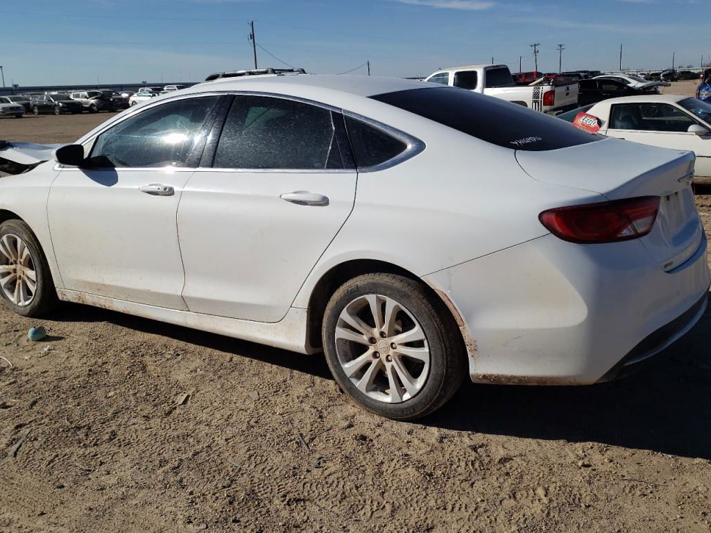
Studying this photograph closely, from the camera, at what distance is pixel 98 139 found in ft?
15.2

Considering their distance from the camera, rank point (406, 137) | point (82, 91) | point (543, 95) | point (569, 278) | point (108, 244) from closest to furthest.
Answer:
point (569, 278), point (406, 137), point (108, 244), point (543, 95), point (82, 91)

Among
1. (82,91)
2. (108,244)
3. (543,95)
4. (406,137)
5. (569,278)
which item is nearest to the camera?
(569,278)

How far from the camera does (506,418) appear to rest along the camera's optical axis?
3523 millimetres

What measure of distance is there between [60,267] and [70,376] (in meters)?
0.92

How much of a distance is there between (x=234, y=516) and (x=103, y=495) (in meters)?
0.58

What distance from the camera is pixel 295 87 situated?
12.7 ft

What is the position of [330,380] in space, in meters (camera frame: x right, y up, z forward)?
(-0.14, -0.65, 4.02)

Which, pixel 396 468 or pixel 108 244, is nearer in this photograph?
pixel 396 468

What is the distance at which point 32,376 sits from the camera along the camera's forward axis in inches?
162

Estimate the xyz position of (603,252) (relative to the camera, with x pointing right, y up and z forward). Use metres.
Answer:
(1.01, 0.06, 2.86)

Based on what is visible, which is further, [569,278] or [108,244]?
[108,244]

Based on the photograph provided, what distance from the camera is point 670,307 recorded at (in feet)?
10.2

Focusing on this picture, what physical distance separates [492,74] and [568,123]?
16369mm

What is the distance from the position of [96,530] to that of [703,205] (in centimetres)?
835

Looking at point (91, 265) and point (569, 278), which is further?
point (91, 265)

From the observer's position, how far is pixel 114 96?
53.4 metres

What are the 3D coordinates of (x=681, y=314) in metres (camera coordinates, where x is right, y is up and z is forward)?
(1.49, -0.22, 3.20)

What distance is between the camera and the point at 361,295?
134 inches

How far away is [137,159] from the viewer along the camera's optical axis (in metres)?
4.32

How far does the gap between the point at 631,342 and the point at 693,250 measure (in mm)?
740

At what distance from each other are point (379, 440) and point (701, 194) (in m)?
8.17

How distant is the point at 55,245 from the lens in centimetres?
468
